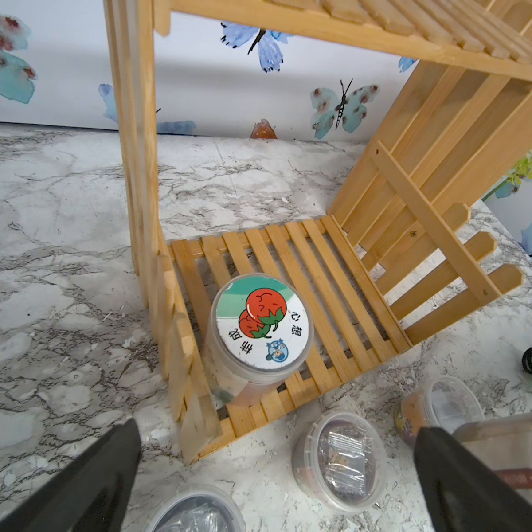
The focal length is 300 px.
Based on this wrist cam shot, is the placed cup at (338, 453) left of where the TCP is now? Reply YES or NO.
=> NO
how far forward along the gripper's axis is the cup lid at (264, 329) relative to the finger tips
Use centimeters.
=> 12.1 centimeters
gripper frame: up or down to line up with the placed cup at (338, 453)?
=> down
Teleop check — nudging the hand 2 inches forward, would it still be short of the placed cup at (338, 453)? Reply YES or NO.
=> YES
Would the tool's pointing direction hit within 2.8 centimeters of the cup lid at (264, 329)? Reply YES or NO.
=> NO
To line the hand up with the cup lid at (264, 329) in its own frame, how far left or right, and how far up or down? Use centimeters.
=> left 0.9 centimeters, down 5.1 centimeters
